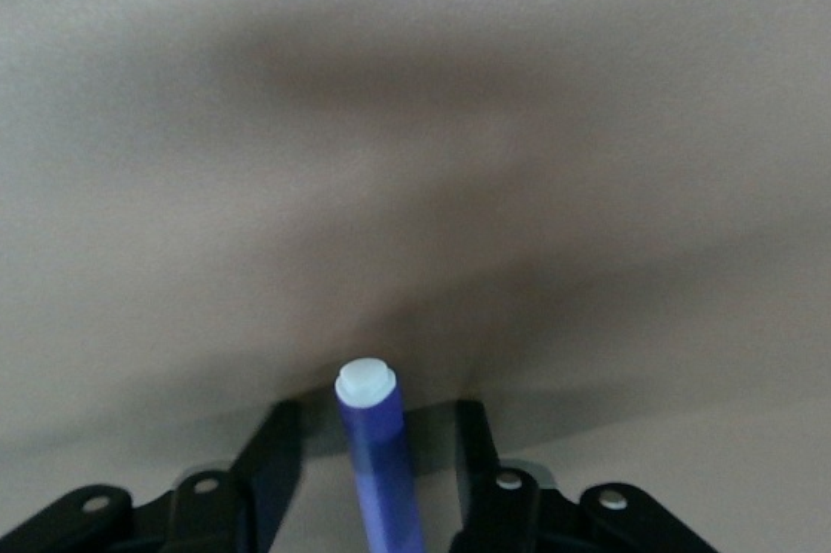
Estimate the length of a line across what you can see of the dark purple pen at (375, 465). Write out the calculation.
Actual span ≈ 1.4 cm
Opposite edges: (354, 470), (409, 458)
Span in pixels = √((409 - 354)² + (470 - 458)²) = 56 px
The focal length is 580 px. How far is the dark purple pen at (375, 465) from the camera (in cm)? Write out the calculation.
Depth = focal length · actual span / span in pixels = 580 · 1.4 / 56 = 14.5 cm
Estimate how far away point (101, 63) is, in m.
0.118
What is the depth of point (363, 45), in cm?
11.8
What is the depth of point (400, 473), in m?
0.148
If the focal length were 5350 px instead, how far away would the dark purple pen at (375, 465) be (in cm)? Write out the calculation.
Depth = focal length · actual span / span in pixels = 5350 · 1.4 / 56 = 133.7 cm
